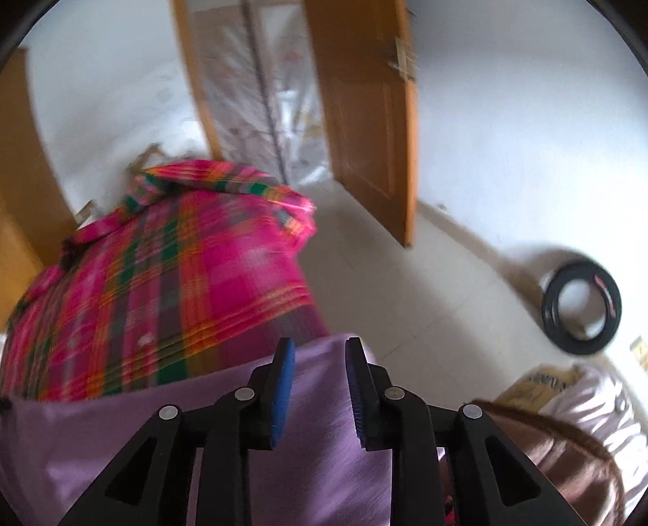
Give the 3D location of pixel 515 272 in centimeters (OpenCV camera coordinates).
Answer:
(95.2, 3.0, 101.0)

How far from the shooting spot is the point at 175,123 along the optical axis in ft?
3.75

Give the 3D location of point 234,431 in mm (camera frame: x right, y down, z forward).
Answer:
(-26, 48, 59)

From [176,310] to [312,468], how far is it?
19.9 centimetres

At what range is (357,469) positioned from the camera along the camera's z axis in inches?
4.04

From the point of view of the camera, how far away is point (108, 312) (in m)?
0.24

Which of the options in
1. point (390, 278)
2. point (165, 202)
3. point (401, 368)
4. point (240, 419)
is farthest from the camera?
point (390, 278)

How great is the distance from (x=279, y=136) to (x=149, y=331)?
189.1 cm

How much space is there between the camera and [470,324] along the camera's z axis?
3.095ft

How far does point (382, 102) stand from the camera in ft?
3.30

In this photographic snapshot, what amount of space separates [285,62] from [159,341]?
2.02 m

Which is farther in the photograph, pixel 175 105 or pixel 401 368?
pixel 175 105

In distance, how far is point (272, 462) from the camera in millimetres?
108

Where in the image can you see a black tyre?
(580, 309)

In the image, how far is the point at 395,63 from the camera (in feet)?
2.56

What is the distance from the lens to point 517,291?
39.26 inches

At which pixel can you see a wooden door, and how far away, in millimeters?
(365, 110), 1184 millimeters

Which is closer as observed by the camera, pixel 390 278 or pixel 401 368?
pixel 401 368

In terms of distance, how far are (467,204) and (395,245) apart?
1.538 ft
